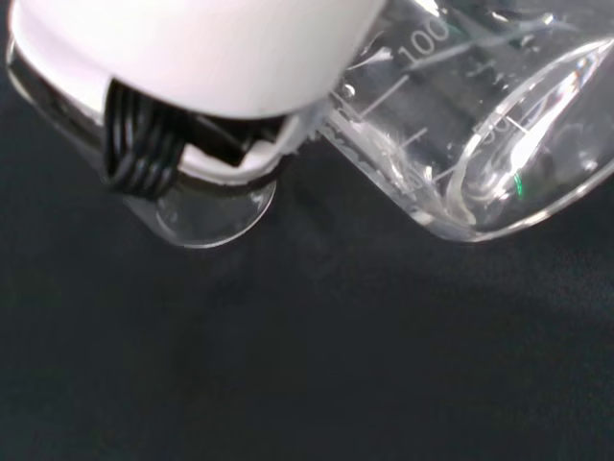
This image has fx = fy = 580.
**Question:** Estimate the real-world distance between the spot at column 379, row 288 and the spot at column 572, row 376.
**Answer:** 0.075 m.

**Question:** Let me check the distance from the spot at column 296, row 207 to the spot at column 20, row 115.
**Answer:** 0.160 m.

**Question:** Looking at this photo, what's the depth of the spot at column 20, row 115?
**Answer:** 0.307 m.

**Question:** Does the spot at column 296, row 207 appear deeper in the image than the spot at column 572, row 376?
**Answer:** Yes.

**Question:** What's the depth of the spot at column 413, row 274 in this frame?
**Answer:** 0.236 m.

**Question:** the depth at the spot at column 379, row 288?
**Answer:** 0.236 m.

**Question:** What is the distance between the camera and the spot at column 413, row 345?
**Answer:** 0.223 m.

**Question:** Looking at this photo, what's the depth of the spot at column 415, row 312?
**Answer:** 0.229 m.

